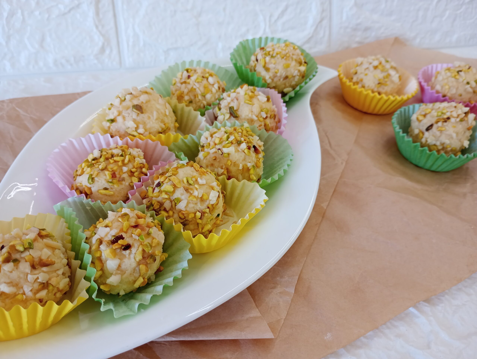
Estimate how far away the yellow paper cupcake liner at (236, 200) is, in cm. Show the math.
Opposite edges: (131, 198), (267, 198)
Physical size ≈ 6.8 cm
Apparent size = 267 − 131 = 136 px
Focal length ≈ 390 px
Distance from the camera = focal length × physical size / apparent size = 390 × 6.8 / 136 = 19.5 cm
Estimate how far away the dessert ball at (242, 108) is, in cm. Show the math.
Opposite edges: (214, 109), (279, 120)
Physical size ≈ 4.1 cm
Apparent size = √((279 − 214)² + (120 − 109)²) = 66 px
Distance from the camera = focal length × physical size / apparent size = 390 × 4.1 / 66 = 24.2 cm
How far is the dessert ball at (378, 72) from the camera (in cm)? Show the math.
Opposite edges: (351, 77), (400, 77)
Physical size ≈ 3.8 cm
Apparent size = 400 − 351 = 49 px
Distance from the camera = focal length × physical size / apparent size = 390 × 3.8 / 49 = 30.2 cm
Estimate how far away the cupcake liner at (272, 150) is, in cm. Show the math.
Opposite edges: (179, 138), (283, 173)
Physical size ≈ 6.3 cm
Apparent size = √((283 − 179)² + (173 − 138)²) = 110 px
Distance from the camera = focal length × physical size / apparent size = 390 × 6.3 / 110 = 22.3 cm
